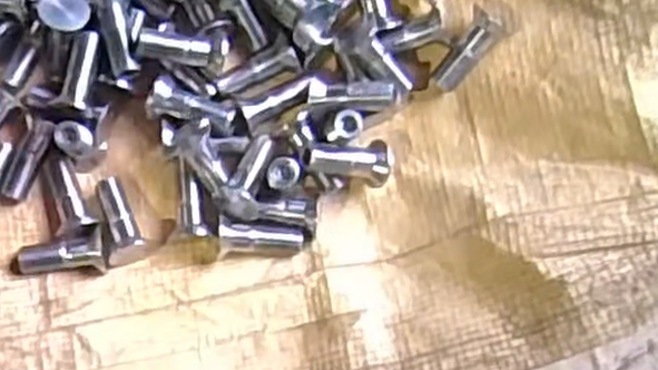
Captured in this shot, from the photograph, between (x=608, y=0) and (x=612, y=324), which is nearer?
(x=612, y=324)

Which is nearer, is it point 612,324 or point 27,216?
point 612,324

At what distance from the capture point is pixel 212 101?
0.36m

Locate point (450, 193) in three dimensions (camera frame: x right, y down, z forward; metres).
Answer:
(0.048, 0.004, 0.363)

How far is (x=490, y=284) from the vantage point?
344 mm

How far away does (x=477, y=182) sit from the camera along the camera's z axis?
36.0cm

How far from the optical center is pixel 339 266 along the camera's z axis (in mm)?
361

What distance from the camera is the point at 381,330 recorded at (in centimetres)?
34.9

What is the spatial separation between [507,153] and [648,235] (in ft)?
0.21

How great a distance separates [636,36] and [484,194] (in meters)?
0.08

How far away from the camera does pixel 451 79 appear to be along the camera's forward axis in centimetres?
37.7

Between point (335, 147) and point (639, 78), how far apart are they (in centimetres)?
11.7

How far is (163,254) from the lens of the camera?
36.8 cm

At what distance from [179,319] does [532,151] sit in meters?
0.16

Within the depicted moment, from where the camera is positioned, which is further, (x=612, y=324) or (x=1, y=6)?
(x=1, y=6)

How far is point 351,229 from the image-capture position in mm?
373

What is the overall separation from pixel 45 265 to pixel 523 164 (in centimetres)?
19.6

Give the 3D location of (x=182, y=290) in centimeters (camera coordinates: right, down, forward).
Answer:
(-6.0, 4.3, 35.8)

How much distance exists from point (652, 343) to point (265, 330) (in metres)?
0.16

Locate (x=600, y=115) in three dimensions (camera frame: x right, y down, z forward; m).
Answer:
(0.103, -0.026, 0.351)

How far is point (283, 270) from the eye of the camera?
0.36 meters
